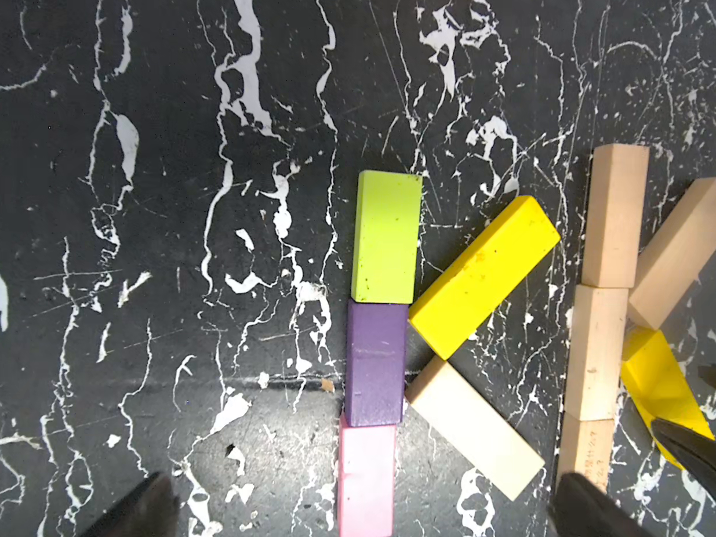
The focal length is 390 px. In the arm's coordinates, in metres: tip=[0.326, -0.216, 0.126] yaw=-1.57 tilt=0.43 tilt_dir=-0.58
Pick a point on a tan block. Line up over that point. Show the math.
Tan block: pixel (673, 257)
Where the gripper would land: (318, 353)
Error right in the picture ≈ 0.210 m
Error up in the picture ≈ 0.044 m
Picture right, in the arm's axes = (cos(yaw), sin(yaw)) = (cos(-1.57), sin(-1.57)) = (0.001, -1.000)
Picture up, in the arm's axes = (-sin(yaw), cos(yaw)) = (1.000, 0.001)
Move = error right × picture right + error up × picture up = 0.210 × (0.001, -1.000) + 0.044 × (1.000, 0.001) = (0.044, -0.210) m
New position = tip + move = (0.326, -0.216) + (0.044, -0.210) = (0.370, -0.426) m
Length of the move = √(0.044² + (-0.210)²) = 0.215 m
Already lined up (within 0.02 m)? 0.215 ≥ 0.02, so no
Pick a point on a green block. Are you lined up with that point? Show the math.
Green block: pixel (388, 211)
Where the gripper would land: (318, 353)
Error right in the picture ≈ 0.034 m
Error up in the picture ≈ 0.069 m
Picture right, in the arm's axes = (cos(yaw), sin(yaw)) = (cos(-1.57), sin(-1.57)) = (0.001, -1.000)
Picture up, in the arm's axes = (-sin(yaw), cos(yaw)) = (1.000, 0.001)
Move = error right × picture right + error up × picture up = 0.034 × (0.001, -1.000) + 0.069 × (1.000, 0.001) = (0.069, -0.034) m
New position = tip + move = (0.326, -0.216) + (0.069, -0.034) = (0.395, -0.250) m
Length of the move = √(0.069² + (-0.034)²) = 0.077 m
Lined up (within 0.02 m)? 0.077 ≥ 0.02, so no
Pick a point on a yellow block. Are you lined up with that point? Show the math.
Yellow block: pixel (457, 303)
Where the gripper would land: (318, 353)
Error right in the picture ≈ 0.072 m
Error up in the picture ≈ 0.024 m
Picture right, in the arm's axes = (cos(yaw), sin(yaw)) = (cos(-1.57), sin(-1.57)) = (0.001, -1.000)
Picture up, in the arm's axes = (-sin(yaw), cos(yaw)) = (1.000, 0.001)
Move = error right × picture right + error up × picture up = 0.072 × (0.001, -1.000) + 0.024 × (1.000, 0.001) = (0.024, -0.072) m
New position = tip + move = (0.326, -0.216) + (0.024, -0.072) = (0.350, -0.288) m
Length of the move = √(0.024² + (-0.072)²) = 0.076 m
Lined up (within 0.02 m)? 0.076 ≥ 0.02, so no
